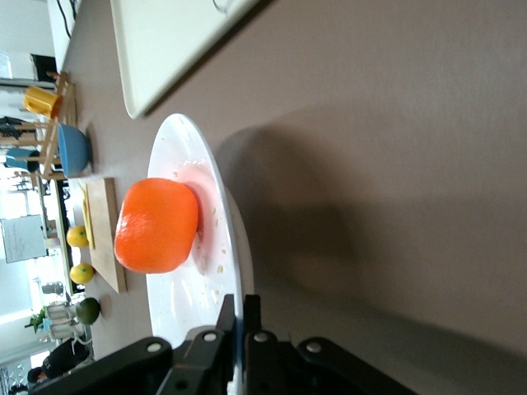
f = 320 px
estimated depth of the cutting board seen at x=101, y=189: 25.5 inches
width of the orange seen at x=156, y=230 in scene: 2.3 inches
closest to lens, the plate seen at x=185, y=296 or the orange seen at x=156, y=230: the orange
